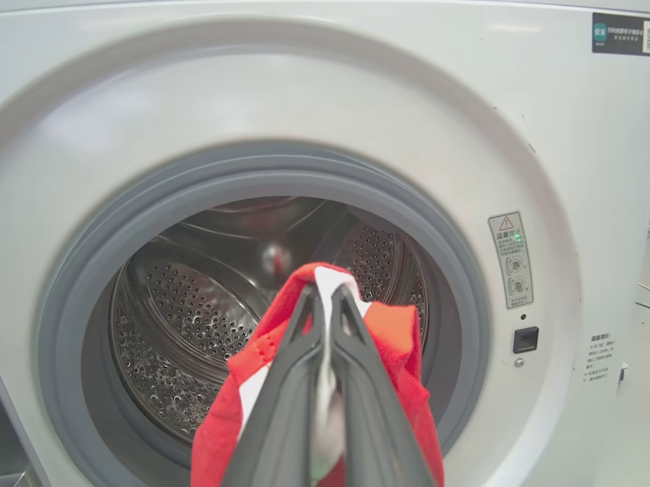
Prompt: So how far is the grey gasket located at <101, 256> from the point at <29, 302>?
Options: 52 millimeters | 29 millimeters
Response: 52 millimeters

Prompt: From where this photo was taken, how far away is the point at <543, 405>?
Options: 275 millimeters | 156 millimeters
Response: 275 millimeters

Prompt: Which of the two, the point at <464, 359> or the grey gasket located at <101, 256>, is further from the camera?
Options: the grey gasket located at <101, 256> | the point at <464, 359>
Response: the point at <464, 359>

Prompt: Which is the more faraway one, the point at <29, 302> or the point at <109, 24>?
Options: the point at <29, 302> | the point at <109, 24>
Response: the point at <29, 302>

